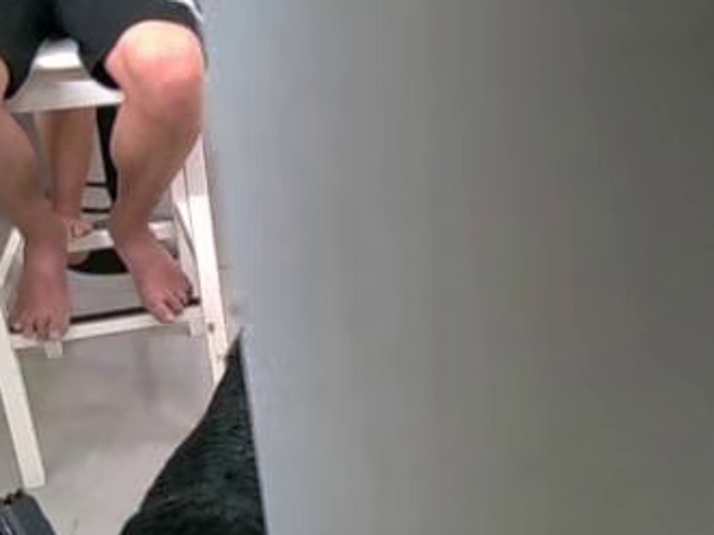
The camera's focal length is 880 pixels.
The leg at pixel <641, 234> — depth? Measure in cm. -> 4.5 centimetres
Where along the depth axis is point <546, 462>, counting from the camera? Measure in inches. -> 2.1 inches
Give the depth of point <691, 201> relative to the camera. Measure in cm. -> 4.4 centimetres
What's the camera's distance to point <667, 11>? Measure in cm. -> 4.0 centimetres
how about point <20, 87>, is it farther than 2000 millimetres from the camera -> no
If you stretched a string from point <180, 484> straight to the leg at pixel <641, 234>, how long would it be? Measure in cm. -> 4.2 centimetres
